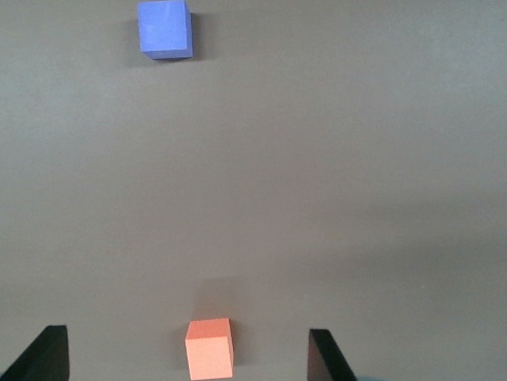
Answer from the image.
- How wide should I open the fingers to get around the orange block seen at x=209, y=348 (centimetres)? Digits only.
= 6.8
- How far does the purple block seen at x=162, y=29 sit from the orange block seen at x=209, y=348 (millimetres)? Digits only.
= 436
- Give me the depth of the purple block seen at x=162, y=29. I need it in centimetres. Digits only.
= 50.8
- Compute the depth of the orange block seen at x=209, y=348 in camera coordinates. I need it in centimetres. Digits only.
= 57.7
